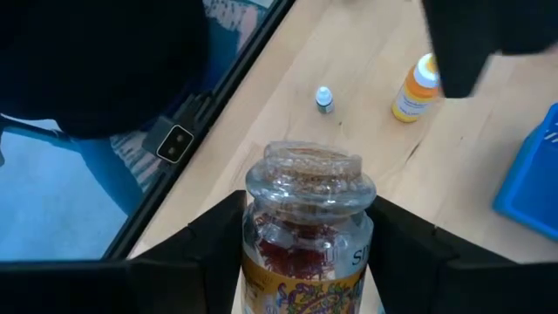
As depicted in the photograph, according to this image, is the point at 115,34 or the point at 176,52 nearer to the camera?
the point at 115,34

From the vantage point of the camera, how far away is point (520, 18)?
0.059m

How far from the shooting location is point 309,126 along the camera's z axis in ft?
1.158

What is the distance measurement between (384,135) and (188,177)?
249 millimetres

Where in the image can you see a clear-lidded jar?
[307,228]

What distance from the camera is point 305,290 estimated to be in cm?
7.4

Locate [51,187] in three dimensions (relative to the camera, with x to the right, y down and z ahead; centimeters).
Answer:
(-106.6, 15.0, 132.5)

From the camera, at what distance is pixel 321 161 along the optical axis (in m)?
0.078

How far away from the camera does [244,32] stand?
2.019 feet

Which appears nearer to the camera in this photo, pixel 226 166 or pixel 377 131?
pixel 377 131

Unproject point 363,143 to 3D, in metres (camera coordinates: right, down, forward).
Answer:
(0.100, -0.014, 0.334)

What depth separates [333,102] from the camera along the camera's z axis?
34.6cm

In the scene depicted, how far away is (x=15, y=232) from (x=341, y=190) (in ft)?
5.883

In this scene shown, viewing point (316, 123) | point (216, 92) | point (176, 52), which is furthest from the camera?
point (176, 52)

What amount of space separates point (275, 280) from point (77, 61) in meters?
0.547

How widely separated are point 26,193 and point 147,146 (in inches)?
58.46

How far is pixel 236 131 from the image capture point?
370 millimetres

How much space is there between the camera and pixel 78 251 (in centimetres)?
122.0
